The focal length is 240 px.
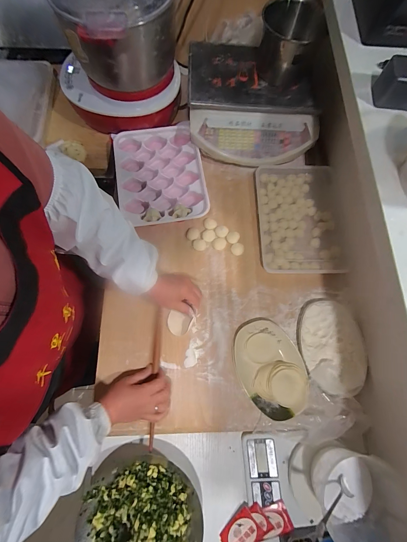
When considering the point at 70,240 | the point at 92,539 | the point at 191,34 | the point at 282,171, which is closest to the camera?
the point at 70,240

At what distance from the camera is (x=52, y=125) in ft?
2.242

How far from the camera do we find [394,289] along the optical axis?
512mm

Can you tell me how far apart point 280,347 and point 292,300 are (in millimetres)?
113

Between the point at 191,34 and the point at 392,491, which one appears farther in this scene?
the point at 191,34

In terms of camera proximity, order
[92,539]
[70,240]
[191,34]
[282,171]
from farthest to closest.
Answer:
[191,34]
[282,171]
[92,539]
[70,240]

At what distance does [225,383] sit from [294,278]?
28.9 centimetres

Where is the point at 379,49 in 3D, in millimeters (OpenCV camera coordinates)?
(321, -405, 443)

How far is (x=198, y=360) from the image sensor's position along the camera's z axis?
0.535 metres

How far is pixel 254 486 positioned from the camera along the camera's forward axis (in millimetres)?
486

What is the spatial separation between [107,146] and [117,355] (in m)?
0.551

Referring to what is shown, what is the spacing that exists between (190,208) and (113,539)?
2.188 feet

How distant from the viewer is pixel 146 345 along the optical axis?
0.538 metres

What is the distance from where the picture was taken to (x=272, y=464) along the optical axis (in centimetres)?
49.1

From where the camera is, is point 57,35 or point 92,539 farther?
point 57,35

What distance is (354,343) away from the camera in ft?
1.690

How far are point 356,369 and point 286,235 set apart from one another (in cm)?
33.5

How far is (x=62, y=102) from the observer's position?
69.8cm

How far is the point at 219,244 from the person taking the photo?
0.609 metres

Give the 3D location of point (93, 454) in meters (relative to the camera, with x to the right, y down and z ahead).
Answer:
(-0.173, 0.288, 0.380)

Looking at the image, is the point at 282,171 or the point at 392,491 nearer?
the point at 392,491

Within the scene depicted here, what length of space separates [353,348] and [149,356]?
438mm

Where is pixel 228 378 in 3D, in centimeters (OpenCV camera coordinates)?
(5.4, 23.2, 52.3)
